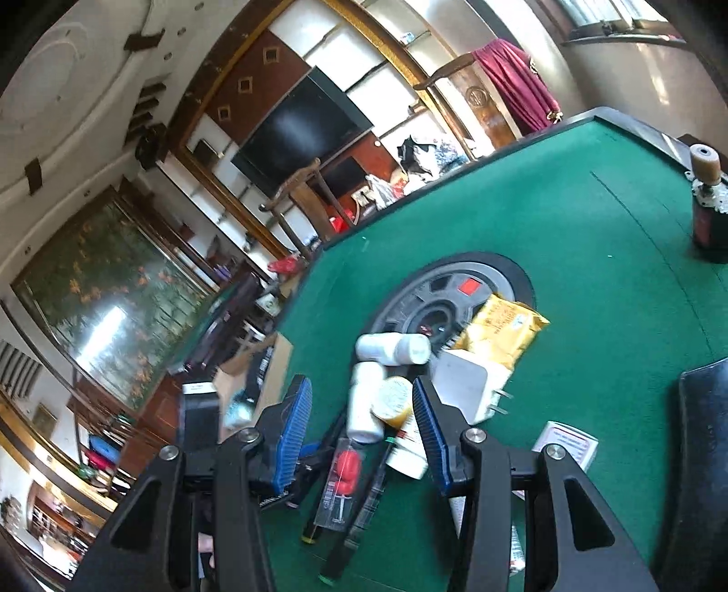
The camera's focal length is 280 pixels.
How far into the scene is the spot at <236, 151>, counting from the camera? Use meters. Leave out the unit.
2.16

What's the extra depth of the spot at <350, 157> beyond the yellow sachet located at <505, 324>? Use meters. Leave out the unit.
1.91

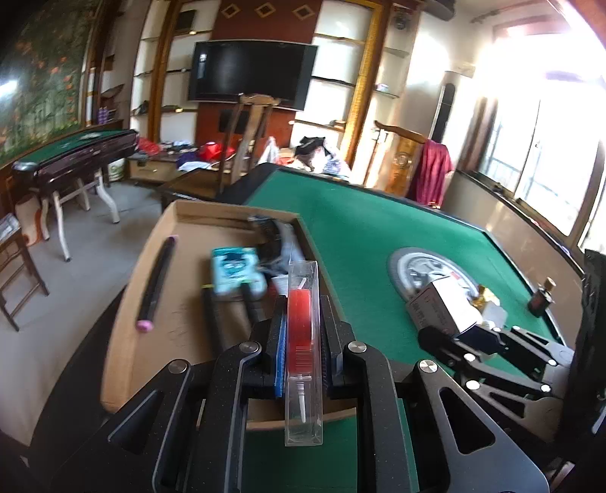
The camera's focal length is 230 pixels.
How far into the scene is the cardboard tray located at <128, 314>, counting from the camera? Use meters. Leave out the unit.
0.16

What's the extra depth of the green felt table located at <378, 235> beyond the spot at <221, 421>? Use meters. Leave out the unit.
0.42

